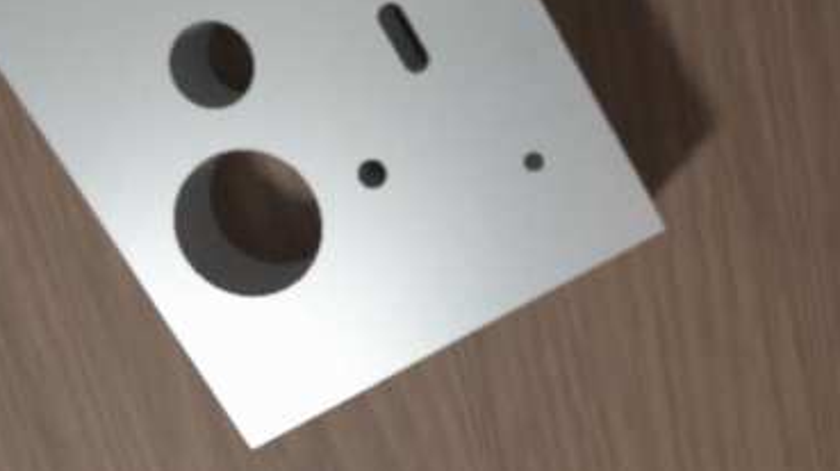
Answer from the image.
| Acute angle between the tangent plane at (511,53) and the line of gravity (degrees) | 90 |
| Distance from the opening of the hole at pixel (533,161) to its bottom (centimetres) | 1.0 |
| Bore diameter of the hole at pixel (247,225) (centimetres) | 4.3 |
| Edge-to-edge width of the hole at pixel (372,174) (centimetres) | 0.8 |
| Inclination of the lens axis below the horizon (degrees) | 75 |
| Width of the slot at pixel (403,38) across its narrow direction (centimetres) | 0.7 |
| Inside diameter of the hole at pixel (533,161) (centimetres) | 0.6 |
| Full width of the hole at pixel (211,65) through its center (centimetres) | 2.4 |
